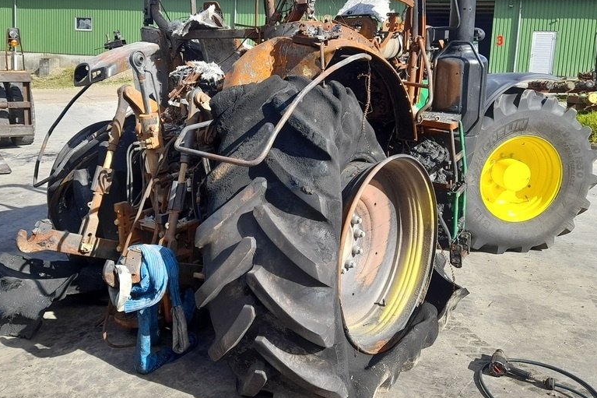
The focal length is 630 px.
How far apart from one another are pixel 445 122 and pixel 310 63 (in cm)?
167

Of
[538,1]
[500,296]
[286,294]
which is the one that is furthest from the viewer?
[538,1]

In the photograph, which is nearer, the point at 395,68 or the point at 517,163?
the point at 395,68

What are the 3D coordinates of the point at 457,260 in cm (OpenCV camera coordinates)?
(106, 41, 428)

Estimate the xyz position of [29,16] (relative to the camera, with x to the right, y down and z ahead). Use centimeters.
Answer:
(-1061, -719, 2451)

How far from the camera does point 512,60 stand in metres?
19.9

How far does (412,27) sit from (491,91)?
4.04 feet

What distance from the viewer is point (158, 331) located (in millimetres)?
3096

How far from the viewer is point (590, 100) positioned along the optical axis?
13.5 metres

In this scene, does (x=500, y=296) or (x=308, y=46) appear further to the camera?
(x=500, y=296)

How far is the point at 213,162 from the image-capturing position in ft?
9.09

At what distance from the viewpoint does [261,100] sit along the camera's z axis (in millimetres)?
2619

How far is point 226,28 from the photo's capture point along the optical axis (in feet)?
11.6

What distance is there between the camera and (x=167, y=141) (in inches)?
121

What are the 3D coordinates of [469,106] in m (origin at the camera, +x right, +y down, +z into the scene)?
(1.24, -0.67, 4.57)

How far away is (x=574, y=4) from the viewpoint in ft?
62.9

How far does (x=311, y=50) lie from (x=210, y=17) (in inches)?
42.7

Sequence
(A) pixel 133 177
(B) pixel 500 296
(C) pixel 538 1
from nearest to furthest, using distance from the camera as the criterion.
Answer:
(A) pixel 133 177 → (B) pixel 500 296 → (C) pixel 538 1

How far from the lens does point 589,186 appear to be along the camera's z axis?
512cm

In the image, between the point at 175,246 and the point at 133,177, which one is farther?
the point at 133,177

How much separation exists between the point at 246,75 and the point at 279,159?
56 cm

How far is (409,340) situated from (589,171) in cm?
283

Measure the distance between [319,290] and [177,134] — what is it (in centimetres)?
111
